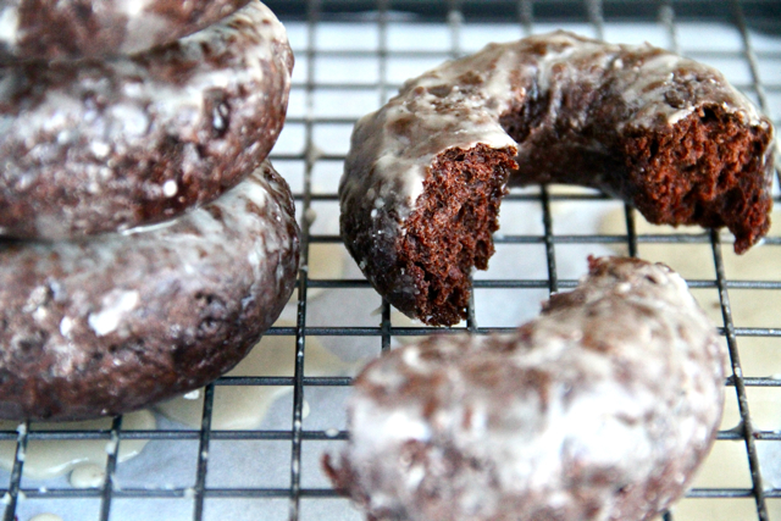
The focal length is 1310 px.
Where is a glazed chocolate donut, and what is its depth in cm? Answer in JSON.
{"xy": [544, 142], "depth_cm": 24.9}
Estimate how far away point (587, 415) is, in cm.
18.9
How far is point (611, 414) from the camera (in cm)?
19.0
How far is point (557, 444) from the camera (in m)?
0.19
